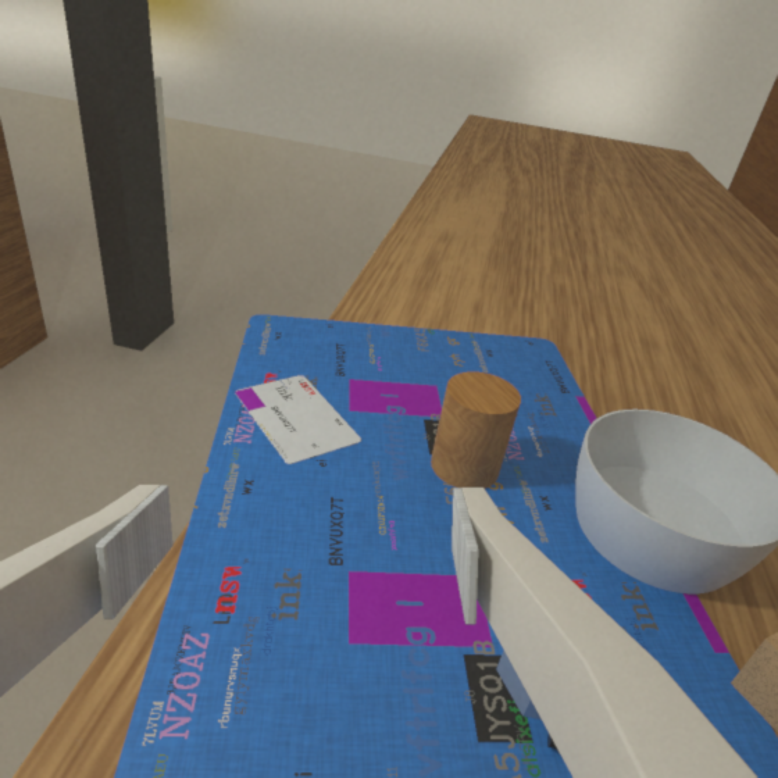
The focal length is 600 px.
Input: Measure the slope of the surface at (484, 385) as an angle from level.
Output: 0°
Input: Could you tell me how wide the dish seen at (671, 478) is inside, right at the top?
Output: 0.109 metres
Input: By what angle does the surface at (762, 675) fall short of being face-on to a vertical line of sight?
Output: 90°
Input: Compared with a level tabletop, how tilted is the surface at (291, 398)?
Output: 0°
